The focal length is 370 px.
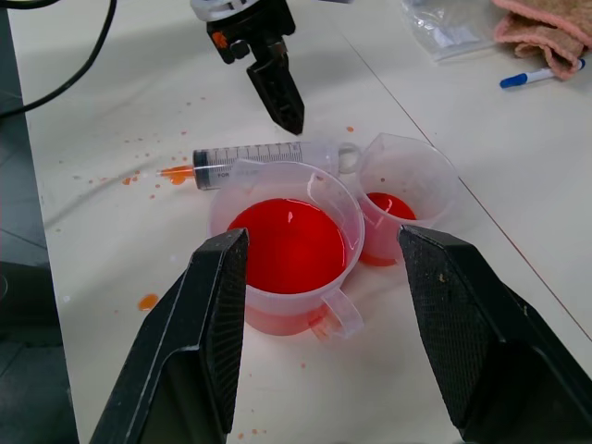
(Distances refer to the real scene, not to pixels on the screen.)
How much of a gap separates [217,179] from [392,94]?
24.6 centimetres

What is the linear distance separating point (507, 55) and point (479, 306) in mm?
554

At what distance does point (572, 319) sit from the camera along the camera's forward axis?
0.987 ft

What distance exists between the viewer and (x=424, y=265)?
0.086 meters

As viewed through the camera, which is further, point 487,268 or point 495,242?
point 495,242

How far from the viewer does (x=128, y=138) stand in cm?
38.1

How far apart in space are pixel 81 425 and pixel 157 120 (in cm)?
29.1

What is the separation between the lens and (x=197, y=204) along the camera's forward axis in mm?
343

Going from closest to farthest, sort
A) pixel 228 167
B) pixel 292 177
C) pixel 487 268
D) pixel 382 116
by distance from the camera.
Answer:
pixel 487 268, pixel 292 177, pixel 228 167, pixel 382 116

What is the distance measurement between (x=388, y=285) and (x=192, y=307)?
0.874 ft

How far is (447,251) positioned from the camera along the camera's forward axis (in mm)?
75

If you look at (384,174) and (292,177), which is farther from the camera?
(384,174)

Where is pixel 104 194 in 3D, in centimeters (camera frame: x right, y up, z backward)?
(-17.8, 2.5, -34.5)

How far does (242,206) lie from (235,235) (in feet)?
0.553

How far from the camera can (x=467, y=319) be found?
0.215 feet

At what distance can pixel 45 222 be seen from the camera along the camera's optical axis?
0.326m

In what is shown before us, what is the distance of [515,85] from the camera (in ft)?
1.504

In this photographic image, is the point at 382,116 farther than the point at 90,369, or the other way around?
the point at 382,116

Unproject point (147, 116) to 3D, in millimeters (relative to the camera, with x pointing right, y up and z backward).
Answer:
(-158, 115, -399)

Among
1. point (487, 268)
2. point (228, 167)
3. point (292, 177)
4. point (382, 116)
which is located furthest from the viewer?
point (382, 116)

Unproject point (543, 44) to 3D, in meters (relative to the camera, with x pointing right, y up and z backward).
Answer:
(0.310, 0.217, -0.446)

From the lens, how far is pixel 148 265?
0.311 m

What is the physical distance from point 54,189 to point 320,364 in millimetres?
292
